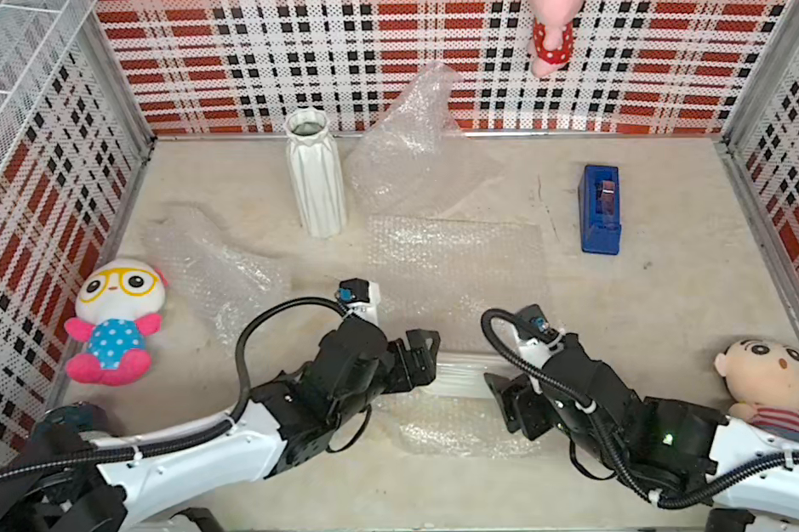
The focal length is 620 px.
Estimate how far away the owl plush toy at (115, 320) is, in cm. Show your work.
Real size ≈ 19.2 cm
Opposite edges: (108, 383), (122, 256)
Size in the image = sqrt((122 - 108)^2 + (383 - 256)^2) = 128 px
Distance from the camera = focal length * real size / size in the image = 620 * 19.2 / 128 = 93.0 cm
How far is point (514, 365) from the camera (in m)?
0.564
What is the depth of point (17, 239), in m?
0.894
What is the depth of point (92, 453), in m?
0.465
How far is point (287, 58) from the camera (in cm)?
115.1
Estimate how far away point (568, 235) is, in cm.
108.7
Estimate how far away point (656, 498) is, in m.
0.548
